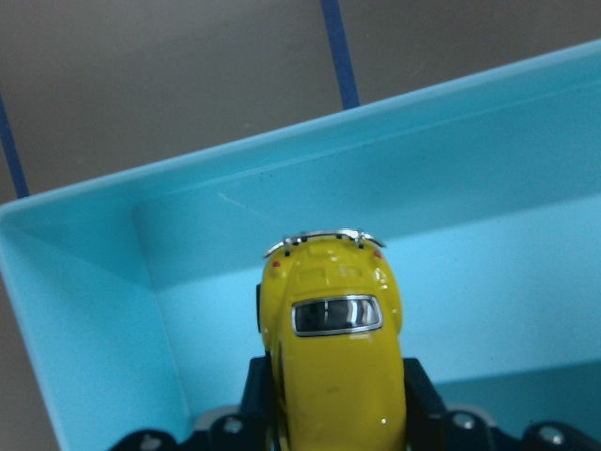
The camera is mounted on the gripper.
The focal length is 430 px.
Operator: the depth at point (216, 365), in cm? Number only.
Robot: 29.8
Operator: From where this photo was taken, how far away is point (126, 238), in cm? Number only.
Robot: 28.0
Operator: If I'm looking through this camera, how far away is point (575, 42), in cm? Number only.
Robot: 23.3
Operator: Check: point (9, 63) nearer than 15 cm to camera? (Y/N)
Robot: N
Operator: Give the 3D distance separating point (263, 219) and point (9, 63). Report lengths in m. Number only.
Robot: 0.212
